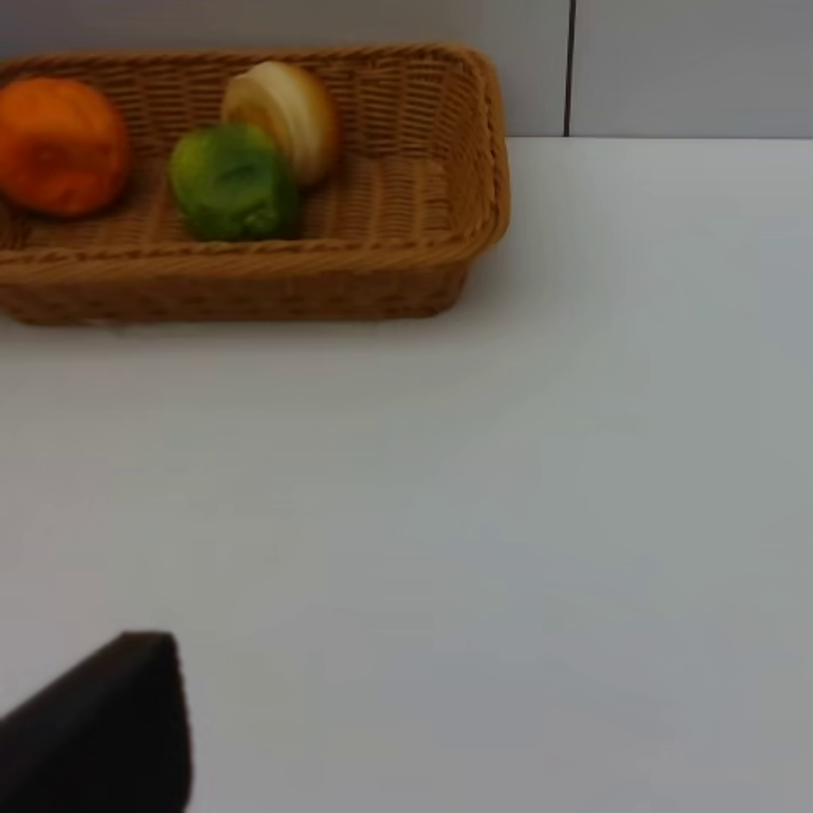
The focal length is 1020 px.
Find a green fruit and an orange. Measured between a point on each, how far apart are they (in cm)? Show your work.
Green fruit: at (234, 190), depth ≈ 52.2 cm
Orange: at (65, 153), depth ≈ 54.0 cm
Difference in the image plane ≈ 9.6 cm
Depth difference = 54.0 − 52.2 = 1.8 cm
Straight-line distance = √(difference in the image plane² + depth difference²) = √(9.6² + 1.8²) = 9.8 cm
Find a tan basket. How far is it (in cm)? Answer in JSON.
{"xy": [412, 204], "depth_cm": 61.1}
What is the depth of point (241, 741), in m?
0.390
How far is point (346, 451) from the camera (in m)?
0.491
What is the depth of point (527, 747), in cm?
39.0
